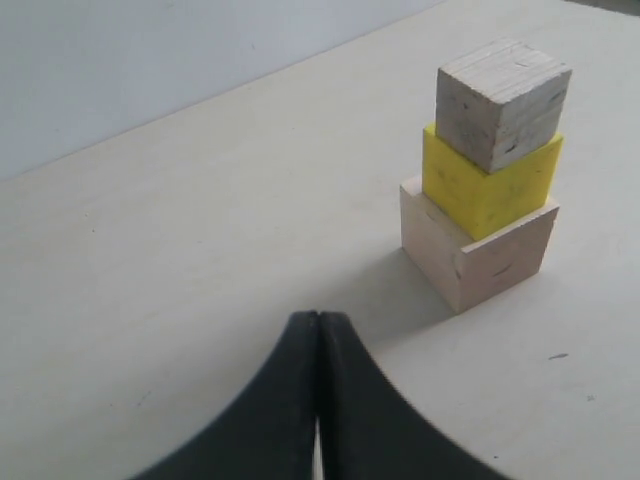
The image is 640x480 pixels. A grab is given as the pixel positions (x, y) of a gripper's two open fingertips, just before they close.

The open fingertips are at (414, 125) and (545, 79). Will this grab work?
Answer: Yes

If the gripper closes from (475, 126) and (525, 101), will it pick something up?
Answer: No

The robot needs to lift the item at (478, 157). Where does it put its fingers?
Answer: [[419, 96], [571, 104]]

